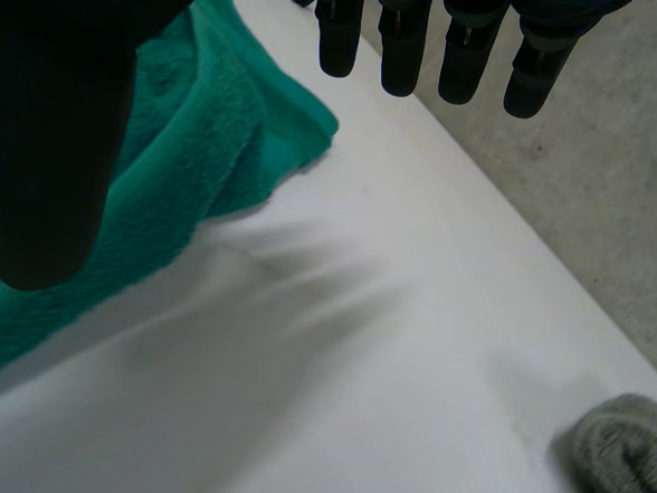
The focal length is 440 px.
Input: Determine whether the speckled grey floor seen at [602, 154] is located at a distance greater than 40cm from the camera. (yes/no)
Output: yes
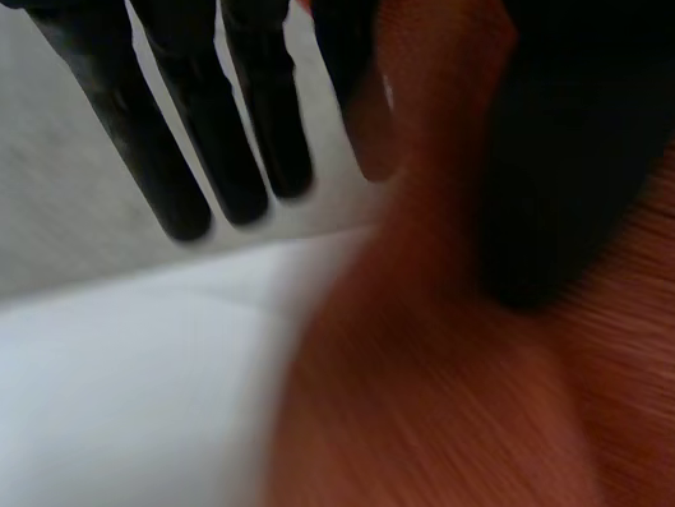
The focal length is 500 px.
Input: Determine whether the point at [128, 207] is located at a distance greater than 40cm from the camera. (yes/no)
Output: yes
